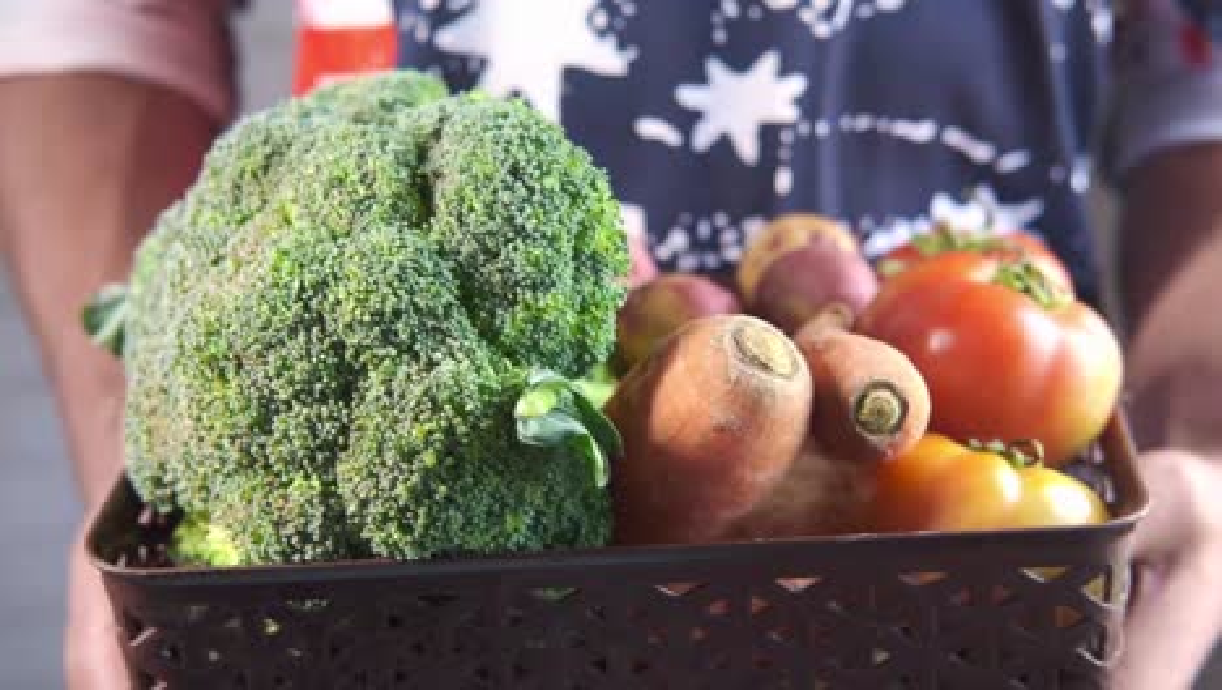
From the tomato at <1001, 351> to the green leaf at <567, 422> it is 7.0 inches.
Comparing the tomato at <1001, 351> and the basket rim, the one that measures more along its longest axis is the basket rim.
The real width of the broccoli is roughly 6.4 inches.
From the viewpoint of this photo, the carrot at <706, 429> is 26.0 inches away.
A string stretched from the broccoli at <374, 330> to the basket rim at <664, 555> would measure 4.1 inches.
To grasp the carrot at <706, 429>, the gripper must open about 2.1 inches.
